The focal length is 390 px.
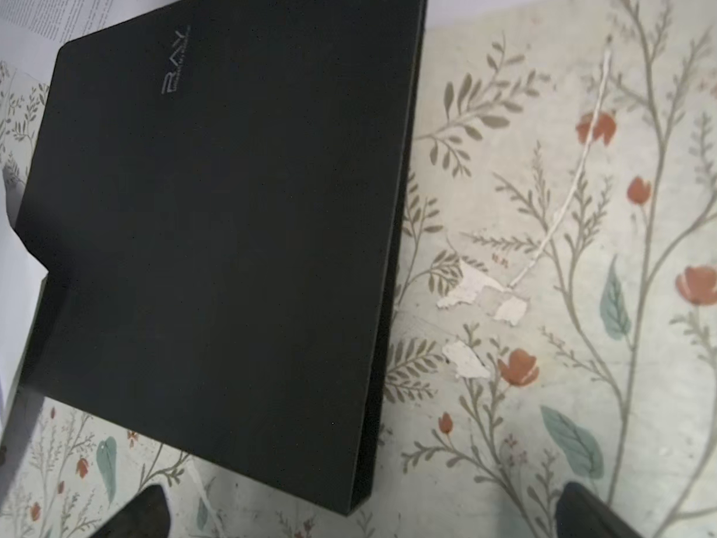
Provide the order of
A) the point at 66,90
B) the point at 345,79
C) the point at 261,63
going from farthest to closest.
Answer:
the point at 66,90 > the point at 261,63 > the point at 345,79

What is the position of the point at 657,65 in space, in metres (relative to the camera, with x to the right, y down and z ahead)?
(0.099, -0.062, 0.130)

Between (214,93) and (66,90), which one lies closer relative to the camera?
(214,93)

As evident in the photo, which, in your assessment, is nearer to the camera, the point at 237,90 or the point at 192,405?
the point at 192,405

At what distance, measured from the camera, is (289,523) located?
0.16 meters

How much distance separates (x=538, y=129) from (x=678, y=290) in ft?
0.22

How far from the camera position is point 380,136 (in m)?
0.17

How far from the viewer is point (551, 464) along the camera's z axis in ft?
0.41

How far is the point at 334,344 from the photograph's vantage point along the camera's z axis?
0.15 metres

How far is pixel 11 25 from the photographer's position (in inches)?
14.96

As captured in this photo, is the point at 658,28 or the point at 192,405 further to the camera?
the point at 192,405

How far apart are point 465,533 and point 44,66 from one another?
439 millimetres

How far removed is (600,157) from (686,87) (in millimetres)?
30

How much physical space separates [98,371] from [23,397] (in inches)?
4.11

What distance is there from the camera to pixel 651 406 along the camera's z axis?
116mm

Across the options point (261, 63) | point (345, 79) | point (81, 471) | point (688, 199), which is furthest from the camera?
point (81, 471)

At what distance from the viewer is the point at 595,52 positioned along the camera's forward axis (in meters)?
0.14

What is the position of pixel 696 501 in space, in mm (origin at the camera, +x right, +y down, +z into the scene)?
(96, 62, 108)

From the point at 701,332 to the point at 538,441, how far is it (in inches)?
2.22

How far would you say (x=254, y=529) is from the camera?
0.17 metres

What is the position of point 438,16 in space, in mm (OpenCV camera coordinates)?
(34, -100, 171)

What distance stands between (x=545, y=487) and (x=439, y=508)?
1.48 inches

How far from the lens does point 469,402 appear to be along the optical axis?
14.0 centimetres
